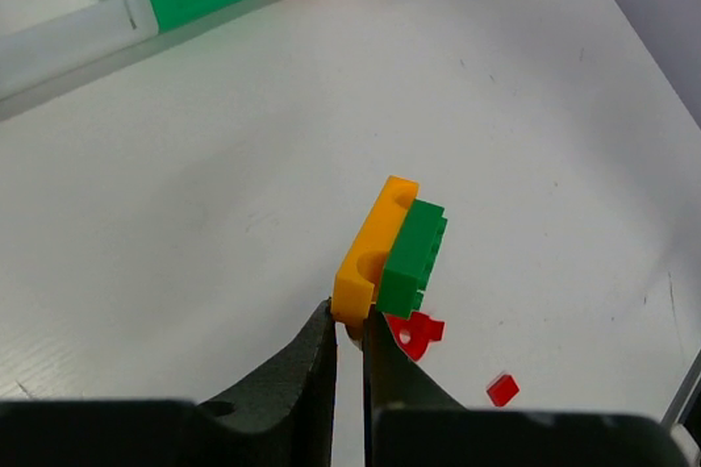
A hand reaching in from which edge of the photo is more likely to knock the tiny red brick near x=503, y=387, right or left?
Right.
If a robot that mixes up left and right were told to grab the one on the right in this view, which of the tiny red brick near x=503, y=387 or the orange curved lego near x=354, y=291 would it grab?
The orange curved lego.
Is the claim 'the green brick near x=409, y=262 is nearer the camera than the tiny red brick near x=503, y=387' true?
Yes.
